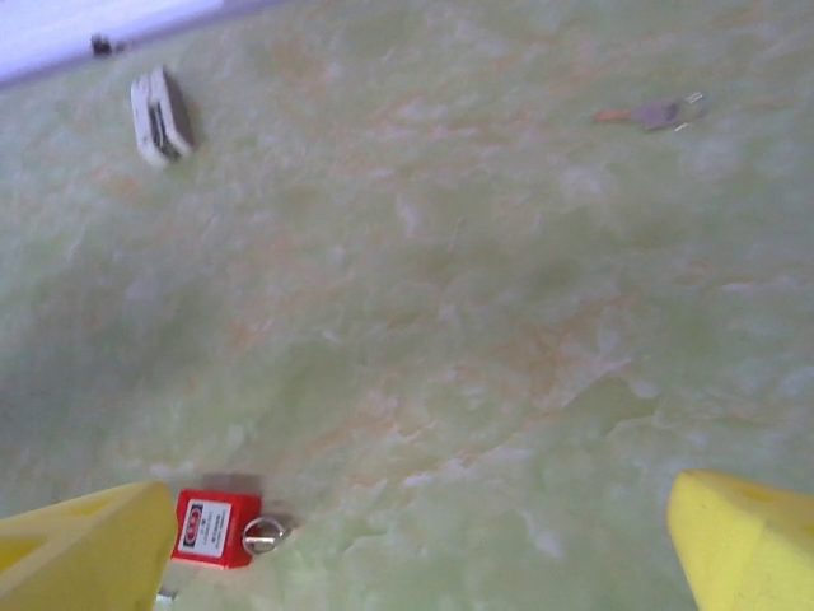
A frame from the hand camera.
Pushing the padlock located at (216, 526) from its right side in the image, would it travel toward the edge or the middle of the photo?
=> the edge
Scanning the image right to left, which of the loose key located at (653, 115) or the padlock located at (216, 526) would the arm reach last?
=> the padlock
